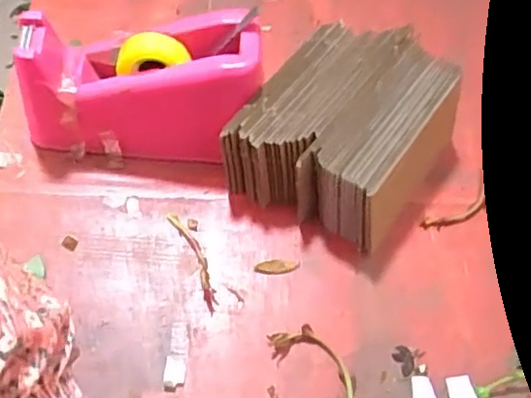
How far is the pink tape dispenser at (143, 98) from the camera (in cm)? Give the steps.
Opposite edges: (19, 86), (262, 82)
Real size ≈ 20.3 cm
Size in the image = √((262 - 19)² + (86 - 82)²) = 243 px
Focal length ≈ 610 px
Depth = focal length · real size / size in the image = 610 · 20.3 / 243 = 51.0 cm
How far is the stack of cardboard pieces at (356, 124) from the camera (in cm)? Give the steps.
Opposite edges: (409, 26), (284, 205)
Real size ≈ 17.9 cm
Size in the image = √((409 - 284)² + (205 - 26)²) = 218 px
Depth = focal length · real size / size in the image = 610 · 17.9 / 218 = 50.1 cm
